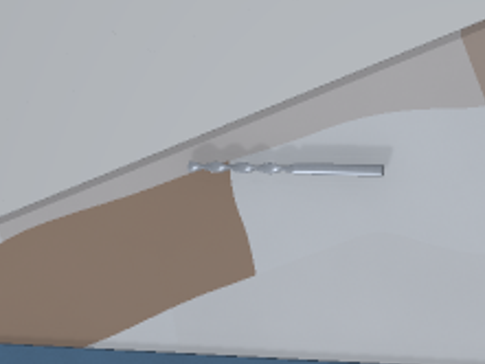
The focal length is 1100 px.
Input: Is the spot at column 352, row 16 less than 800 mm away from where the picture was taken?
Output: No.
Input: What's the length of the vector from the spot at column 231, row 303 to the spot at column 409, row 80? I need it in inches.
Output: Roughly 3.3 in.
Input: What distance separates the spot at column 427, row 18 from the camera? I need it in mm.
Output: Roughly 1215 mm.
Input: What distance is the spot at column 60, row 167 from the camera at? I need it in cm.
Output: Roughly 138.6 cm.
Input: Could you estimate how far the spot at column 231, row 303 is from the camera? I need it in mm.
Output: Roughly 326 mm.
